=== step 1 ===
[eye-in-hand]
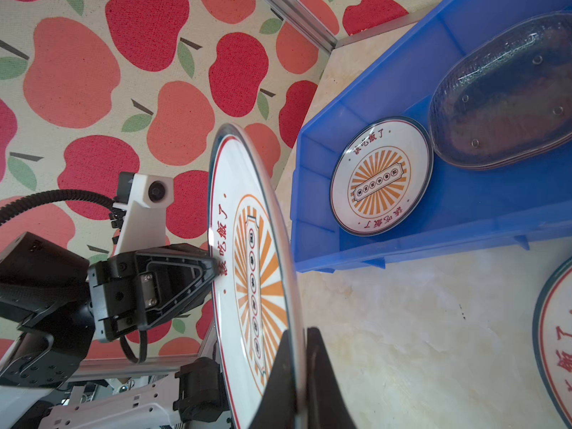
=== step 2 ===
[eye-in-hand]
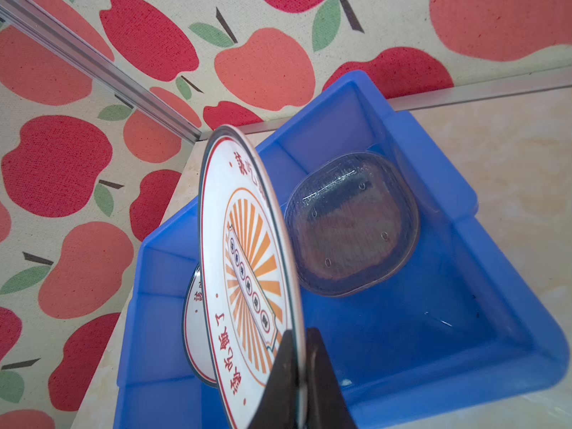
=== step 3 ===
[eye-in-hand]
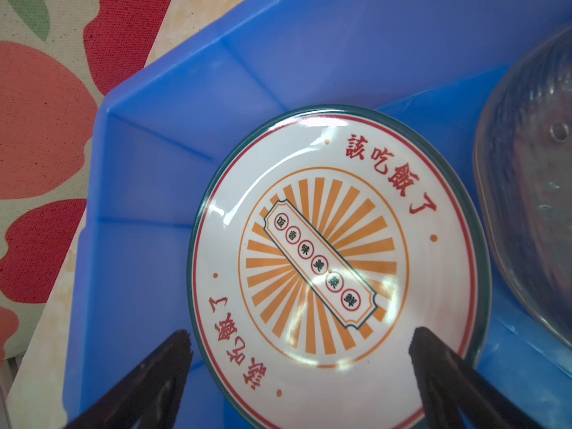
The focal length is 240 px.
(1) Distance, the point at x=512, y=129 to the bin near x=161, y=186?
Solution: approx. 0.208 m
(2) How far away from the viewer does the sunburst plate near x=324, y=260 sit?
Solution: approx. 0.146 m
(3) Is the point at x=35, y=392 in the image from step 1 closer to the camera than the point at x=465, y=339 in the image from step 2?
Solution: no
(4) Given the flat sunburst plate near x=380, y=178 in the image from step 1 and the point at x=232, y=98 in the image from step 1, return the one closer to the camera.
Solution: the flat sunburst plate near x=380, y=178 in the image from step 1
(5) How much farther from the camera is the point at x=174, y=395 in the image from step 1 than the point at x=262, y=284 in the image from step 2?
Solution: 0.300 m
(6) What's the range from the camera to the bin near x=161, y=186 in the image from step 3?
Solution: approx. 0.178 m
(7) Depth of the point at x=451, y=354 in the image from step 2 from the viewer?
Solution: approx. 0.184 m
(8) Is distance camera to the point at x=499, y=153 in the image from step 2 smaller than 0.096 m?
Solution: no
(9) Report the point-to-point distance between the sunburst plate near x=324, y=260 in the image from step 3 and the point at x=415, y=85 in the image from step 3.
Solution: approx. 0.114 m
